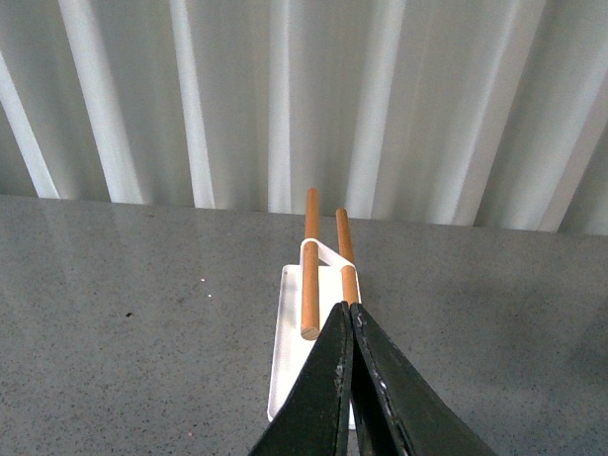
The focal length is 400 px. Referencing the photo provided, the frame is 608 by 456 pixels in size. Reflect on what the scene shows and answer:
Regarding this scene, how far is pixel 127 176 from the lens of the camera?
72.7 cm

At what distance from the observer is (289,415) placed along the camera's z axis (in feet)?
0.204

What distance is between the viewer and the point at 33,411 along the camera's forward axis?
37.4 cm

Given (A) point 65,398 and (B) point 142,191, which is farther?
(B) point 142,191

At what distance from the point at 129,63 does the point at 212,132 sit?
0.165 m

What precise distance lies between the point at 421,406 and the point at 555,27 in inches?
27.18

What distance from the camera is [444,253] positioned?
2.125ft

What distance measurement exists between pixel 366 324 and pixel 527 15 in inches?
24.56

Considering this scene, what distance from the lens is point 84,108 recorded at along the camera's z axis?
0.689 meters

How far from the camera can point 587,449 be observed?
14.29 inches

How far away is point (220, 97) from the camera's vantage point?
2.115 ft

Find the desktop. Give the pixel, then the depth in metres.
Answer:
[120,338], 0.458 metres

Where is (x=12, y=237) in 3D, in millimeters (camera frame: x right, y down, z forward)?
(-470, 16, 632)

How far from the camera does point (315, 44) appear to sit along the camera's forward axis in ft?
1.933

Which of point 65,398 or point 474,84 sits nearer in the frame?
point 65,398

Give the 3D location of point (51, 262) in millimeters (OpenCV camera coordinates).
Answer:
(-374, 51, 582)

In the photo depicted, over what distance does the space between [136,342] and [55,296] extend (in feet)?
0.510

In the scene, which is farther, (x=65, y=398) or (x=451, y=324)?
(x=451, y=324)
